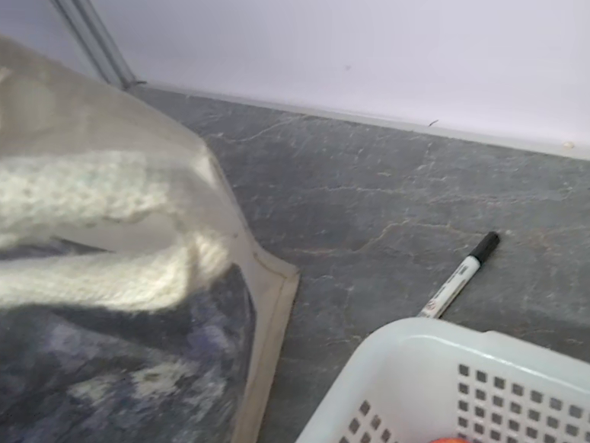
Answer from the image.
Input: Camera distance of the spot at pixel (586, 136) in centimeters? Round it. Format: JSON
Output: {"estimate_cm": 49}
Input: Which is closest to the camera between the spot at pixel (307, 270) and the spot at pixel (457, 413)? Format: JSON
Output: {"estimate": "spot at pixel (457, 413)"}
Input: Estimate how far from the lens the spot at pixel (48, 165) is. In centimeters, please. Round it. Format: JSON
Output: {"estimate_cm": 12}
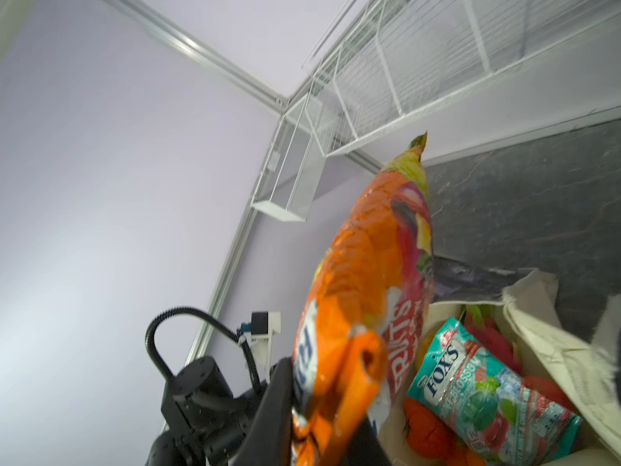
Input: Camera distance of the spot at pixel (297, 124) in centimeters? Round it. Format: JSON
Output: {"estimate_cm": 68}
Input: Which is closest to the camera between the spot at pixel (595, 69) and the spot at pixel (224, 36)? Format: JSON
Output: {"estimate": "spot at pixel (595, 69)"}
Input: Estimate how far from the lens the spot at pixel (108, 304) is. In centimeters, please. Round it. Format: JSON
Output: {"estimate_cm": 57}
